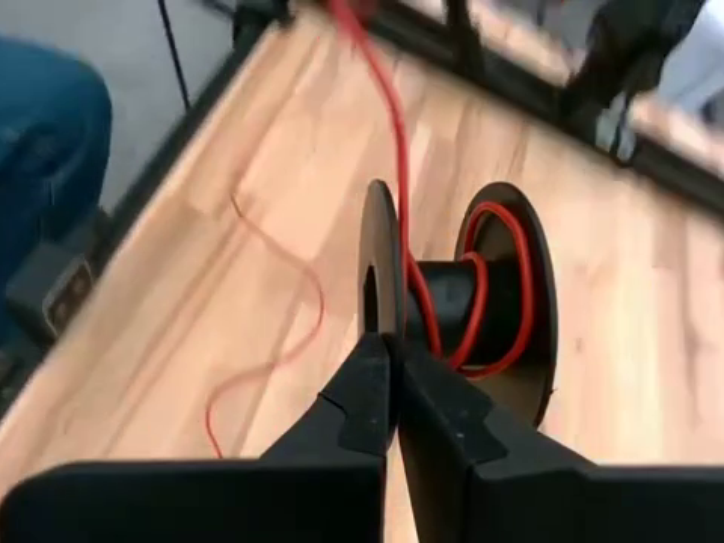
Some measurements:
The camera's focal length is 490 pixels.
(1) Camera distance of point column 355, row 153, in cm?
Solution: 47.3
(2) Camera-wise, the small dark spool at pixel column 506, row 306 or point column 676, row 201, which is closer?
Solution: small dark spool at pixel column 506, row 306
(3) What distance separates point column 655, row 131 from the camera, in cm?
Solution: 65.9
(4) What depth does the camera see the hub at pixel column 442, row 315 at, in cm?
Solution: 12.4
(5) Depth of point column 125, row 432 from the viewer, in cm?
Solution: 30.2
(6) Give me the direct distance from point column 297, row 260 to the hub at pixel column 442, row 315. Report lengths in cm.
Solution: 28.7
